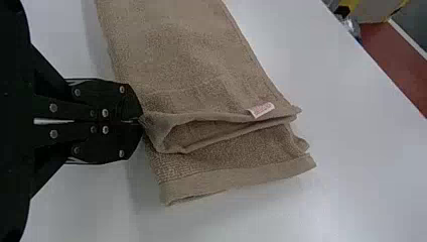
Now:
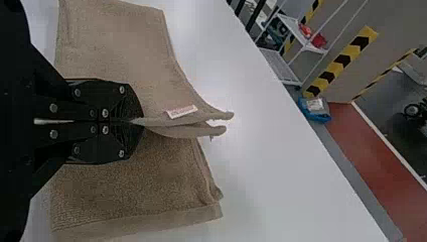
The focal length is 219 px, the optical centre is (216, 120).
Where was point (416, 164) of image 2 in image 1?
out of view
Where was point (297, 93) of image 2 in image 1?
hidden
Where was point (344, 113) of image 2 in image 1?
[380, 33]
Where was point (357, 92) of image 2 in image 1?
[394, 6]
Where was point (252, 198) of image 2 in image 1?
[277, 75]
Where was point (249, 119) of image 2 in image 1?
[268, 12]
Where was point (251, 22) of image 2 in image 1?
out of view
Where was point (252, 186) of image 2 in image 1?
[276, 66]
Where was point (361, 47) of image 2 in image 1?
out of view
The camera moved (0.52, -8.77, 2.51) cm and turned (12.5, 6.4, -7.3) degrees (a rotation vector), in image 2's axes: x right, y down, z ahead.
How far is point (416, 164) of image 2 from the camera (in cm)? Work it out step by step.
In image 1: out of view, so can't triangulate
Depth ≈ 242.3 cm
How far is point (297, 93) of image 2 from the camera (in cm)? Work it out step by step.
In image 1: hidden, so can't triangulate
Depth ≈ 230.1 cm
